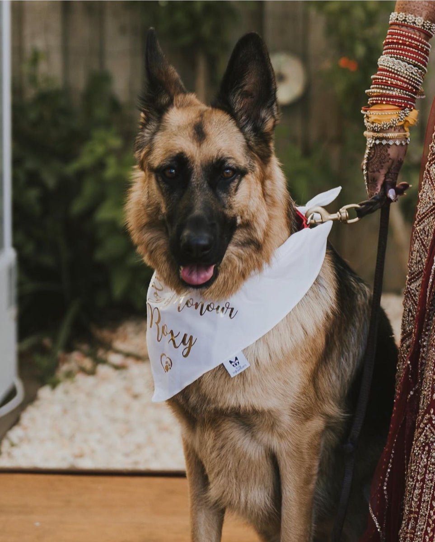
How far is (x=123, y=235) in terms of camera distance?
13.6 ft

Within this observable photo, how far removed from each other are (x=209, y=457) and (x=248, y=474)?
0.12 m

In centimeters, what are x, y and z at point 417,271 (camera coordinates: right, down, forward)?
(52, 0, 169)

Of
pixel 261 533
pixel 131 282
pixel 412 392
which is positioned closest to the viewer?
pixel 412 392

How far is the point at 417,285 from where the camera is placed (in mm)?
1702

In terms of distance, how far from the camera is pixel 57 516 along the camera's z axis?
7.88ft

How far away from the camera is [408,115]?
1719mm

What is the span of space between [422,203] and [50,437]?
2.36 meters

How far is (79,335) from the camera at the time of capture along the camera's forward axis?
4.44m

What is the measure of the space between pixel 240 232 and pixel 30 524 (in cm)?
135

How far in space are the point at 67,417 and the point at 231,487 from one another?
1889mm

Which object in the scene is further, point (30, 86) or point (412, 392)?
point (30, 86)

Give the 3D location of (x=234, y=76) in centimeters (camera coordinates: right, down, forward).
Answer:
(5, -54, 180)

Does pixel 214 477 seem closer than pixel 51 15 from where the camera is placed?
Yes

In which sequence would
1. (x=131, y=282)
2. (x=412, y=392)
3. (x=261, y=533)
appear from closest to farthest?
(x=412, y=392) < (x=261, y=533) < (x=131, y=282)

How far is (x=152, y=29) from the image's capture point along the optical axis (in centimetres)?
179

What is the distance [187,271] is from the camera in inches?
69.5

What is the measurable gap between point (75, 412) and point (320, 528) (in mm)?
1880

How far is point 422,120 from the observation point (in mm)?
4391

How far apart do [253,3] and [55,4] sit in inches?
52.5

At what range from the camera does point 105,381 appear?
3.93m

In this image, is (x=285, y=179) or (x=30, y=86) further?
(x=30, y=86)

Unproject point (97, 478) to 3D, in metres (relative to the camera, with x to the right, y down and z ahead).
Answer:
(-0.50, 0.86, 2.71)
